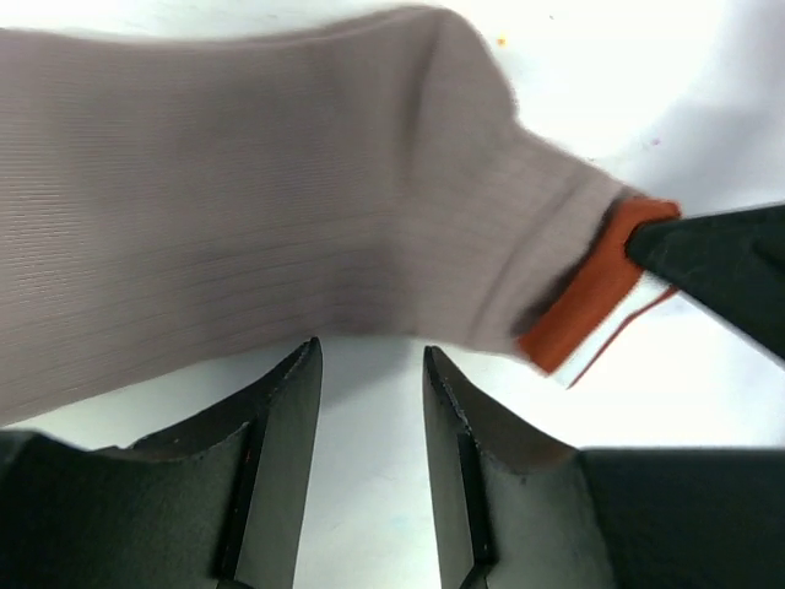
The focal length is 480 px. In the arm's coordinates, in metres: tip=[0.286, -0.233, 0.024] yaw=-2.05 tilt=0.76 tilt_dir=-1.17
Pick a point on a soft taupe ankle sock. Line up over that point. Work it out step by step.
Soft taupe ankle sock: at (211, 199)
Spot straight below the gripper: (351, 339)
Offset right in the picture ≈ -0.040 m
Offset up in the picture ≈ 0.048 m
Picture right, in the arm's axes = (cos(yaw), sin(yaw)) = (cos(-2.05), sin(-2.05)) = (-0.461, -0.887)
Picture up, in the arm's axes = (-sin(yaw), cos(yaw)) = (0.887, -0.461)
Move = offset right · picture right + offset up · picture up = -0.040 · (-0.461, -0.887) + 0.048 · (0.887, -0.461) = (0.061, 0.013) m
New position = tip + move = (0.286, -0.233) + (0.061, 0.013) = (0.347, -0.220) m
Length of the move = √(0.061² + 0.013²) = 0.062 m
Lined up already (within 0.02 m)? 0.062 ≥ 0.02, so no
